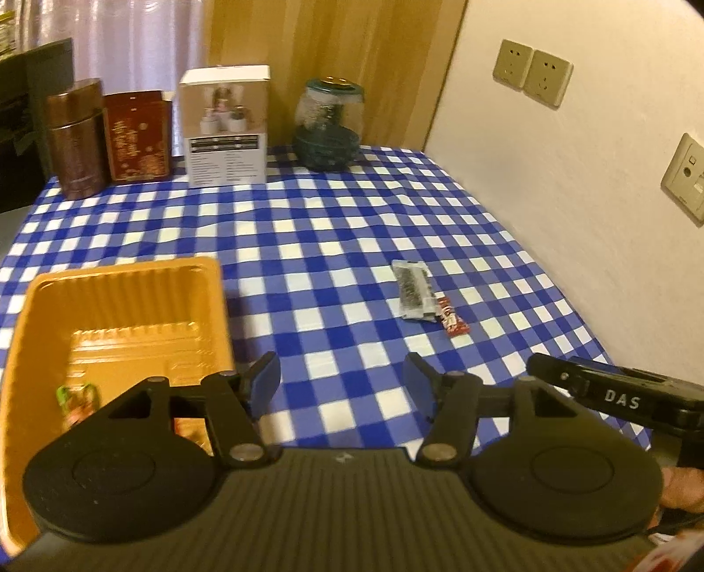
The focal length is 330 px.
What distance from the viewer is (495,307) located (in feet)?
1.328

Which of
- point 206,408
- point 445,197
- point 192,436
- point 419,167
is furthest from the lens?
point 419,167

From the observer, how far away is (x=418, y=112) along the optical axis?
26.70 inches

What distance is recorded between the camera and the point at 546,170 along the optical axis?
45.1 cm

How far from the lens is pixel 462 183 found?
0.657 meters

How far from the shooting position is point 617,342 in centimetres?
35.3

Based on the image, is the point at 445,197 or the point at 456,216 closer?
the point at 456,216

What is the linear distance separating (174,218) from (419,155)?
55.9cm

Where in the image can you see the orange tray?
(128, 275)

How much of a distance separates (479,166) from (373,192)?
0.241 metres

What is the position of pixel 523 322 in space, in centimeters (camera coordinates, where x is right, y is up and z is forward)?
(24.5, -6.0, 39.2)

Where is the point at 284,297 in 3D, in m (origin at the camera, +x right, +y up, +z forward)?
(-0.065, -0.022, 0.362)

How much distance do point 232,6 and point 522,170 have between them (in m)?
0.589

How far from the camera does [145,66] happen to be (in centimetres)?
97.2

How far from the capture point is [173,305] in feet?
0.986

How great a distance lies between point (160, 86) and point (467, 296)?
1.414 metres

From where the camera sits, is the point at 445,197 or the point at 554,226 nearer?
the point at 554,226

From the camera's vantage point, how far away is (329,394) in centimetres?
28.8

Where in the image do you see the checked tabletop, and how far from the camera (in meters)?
[308,229], 0.458 meters
